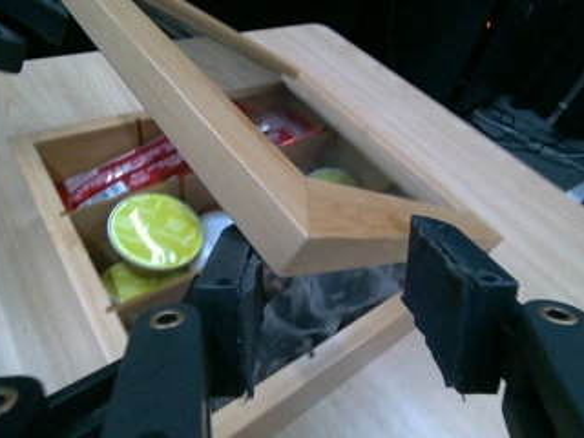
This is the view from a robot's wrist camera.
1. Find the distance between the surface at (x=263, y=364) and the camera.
Looks like 193 millimeters.
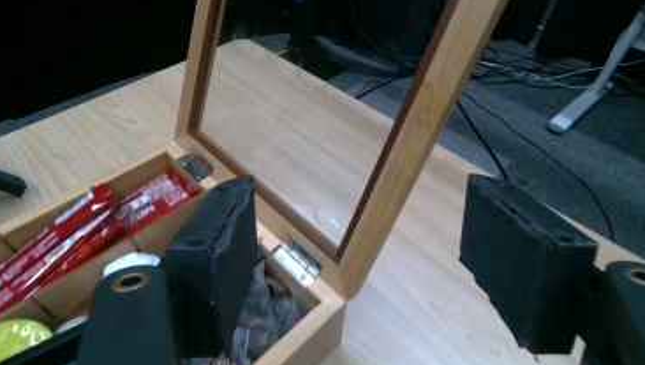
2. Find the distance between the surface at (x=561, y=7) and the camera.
Looks like 1692 millimeters.
